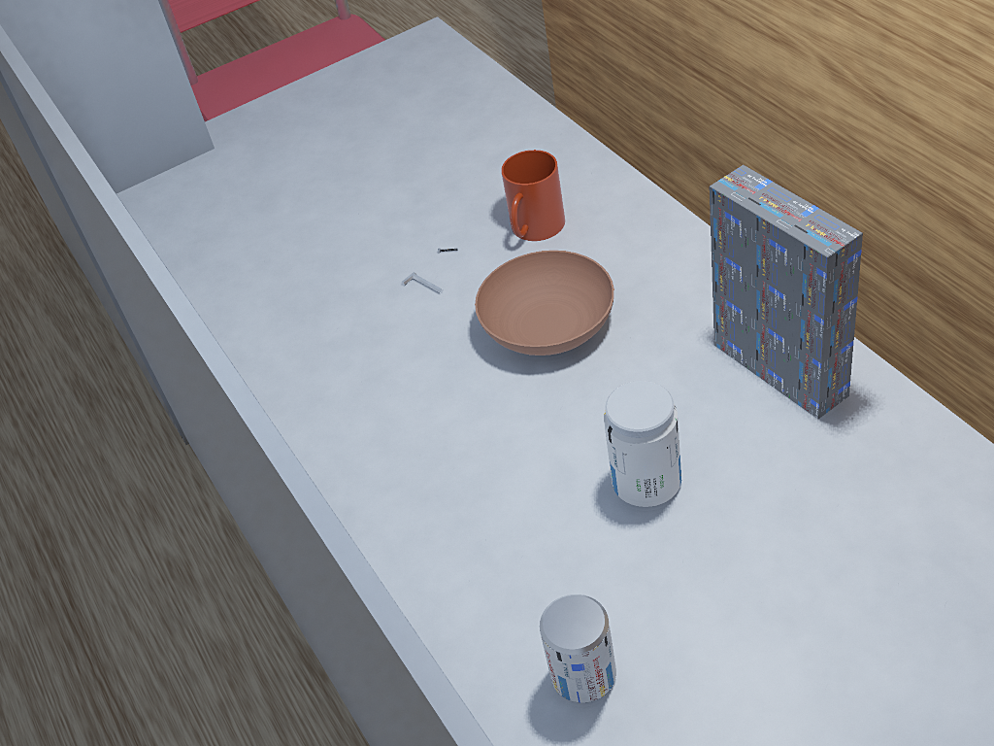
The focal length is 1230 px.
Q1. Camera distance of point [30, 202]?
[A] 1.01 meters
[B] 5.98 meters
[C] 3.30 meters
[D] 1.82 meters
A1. C

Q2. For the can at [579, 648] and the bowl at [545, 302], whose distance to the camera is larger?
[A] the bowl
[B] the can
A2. A

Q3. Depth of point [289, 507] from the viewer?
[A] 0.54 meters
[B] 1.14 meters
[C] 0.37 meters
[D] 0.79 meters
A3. B

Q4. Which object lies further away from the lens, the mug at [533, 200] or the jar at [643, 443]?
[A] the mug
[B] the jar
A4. A

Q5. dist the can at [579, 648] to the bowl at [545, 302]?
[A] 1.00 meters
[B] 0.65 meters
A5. B

